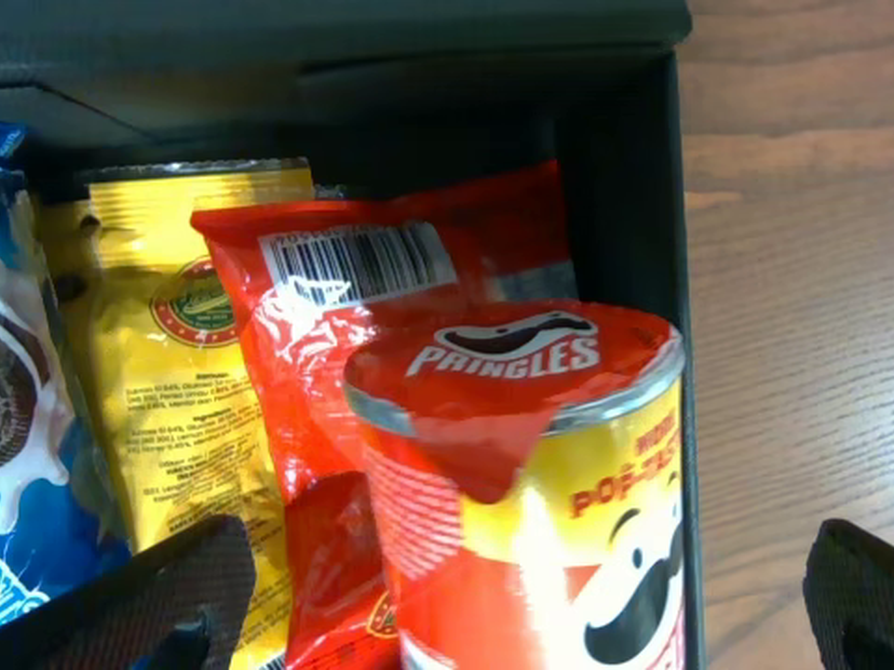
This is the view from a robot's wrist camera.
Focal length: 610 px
For the TCP to aim directly at the container at (516, 399), the required in-plane correction is 0.0 cm left and 1.7 cm up.
Ignoring sideways offset, the Oreo packet is ahead of the fingertips along the tool axis by 2.1 cm.
The move that takes the tool tip to the box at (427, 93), in its own frame, is 2.2 cm left, 6.1 cm up and 8.2 cm forward.
The off-center distance of the Oreo packet from the gripper centerline is 10.1 cm left.
The distance from the camera to the container at (516, 399) comes out to 10.3 cm.
